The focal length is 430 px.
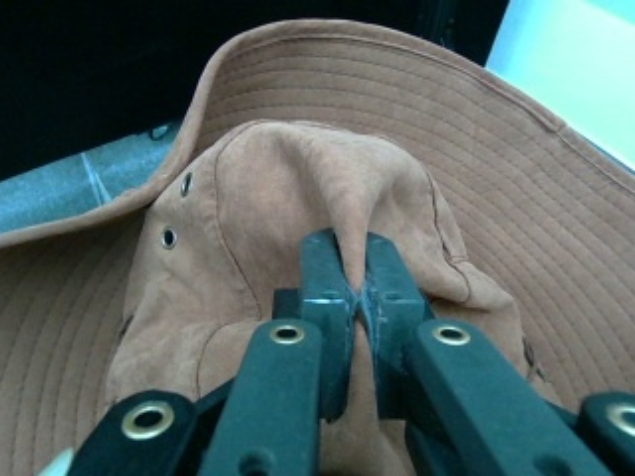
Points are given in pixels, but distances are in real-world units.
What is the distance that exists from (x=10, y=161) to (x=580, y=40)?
62.68 inches

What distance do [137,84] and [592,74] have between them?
1.290 meters

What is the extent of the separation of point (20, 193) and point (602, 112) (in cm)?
176.4

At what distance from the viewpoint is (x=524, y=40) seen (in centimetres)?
133.5

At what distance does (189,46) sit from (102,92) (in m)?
0.266

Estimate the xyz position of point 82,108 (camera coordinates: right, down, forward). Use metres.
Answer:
(-0.632, -0.349, 1.134)

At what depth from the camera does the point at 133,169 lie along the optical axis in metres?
1.386

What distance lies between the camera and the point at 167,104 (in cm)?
129.0

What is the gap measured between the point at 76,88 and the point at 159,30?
0.852 ft

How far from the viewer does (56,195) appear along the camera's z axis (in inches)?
50.52

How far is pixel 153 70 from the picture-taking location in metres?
1.172

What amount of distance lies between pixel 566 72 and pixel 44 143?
151.8 centimetres

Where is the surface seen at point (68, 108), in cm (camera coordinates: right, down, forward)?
(-65.6, -34.2, 111.0)

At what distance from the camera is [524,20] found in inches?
50.92

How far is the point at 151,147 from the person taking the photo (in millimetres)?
1455

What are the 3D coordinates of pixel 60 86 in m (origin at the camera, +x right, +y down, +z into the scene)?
(-0.643, -0.380, 1.053)

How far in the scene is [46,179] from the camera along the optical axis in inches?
51.77

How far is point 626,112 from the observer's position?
49.21 inches
